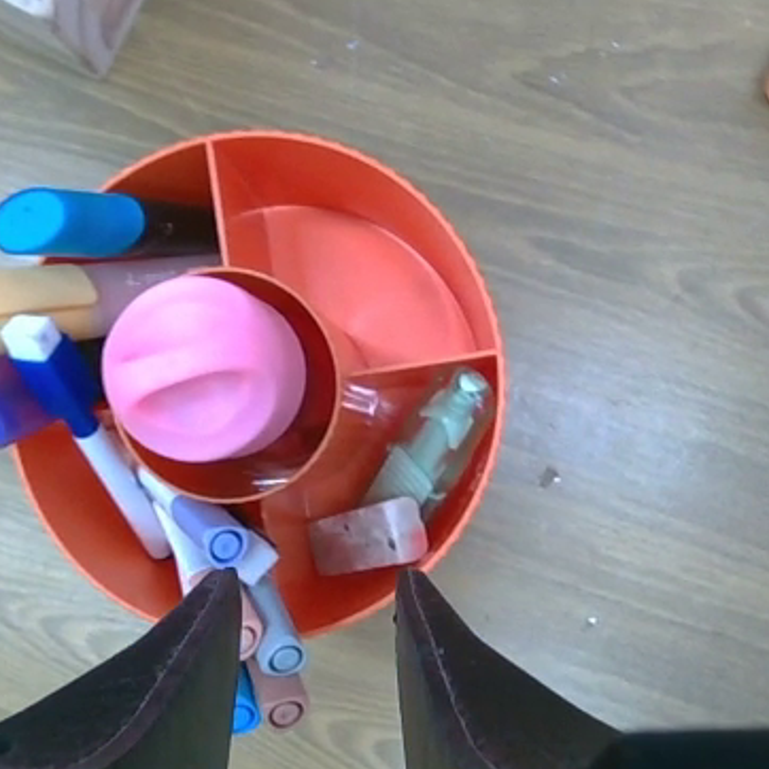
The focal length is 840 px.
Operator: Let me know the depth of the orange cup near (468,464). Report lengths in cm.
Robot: 25.6 cm
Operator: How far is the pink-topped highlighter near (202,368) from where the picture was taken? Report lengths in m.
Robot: 0.175 m
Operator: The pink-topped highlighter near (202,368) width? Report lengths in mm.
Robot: 45 mm
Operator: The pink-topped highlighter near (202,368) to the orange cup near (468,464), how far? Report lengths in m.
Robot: 0.107 m
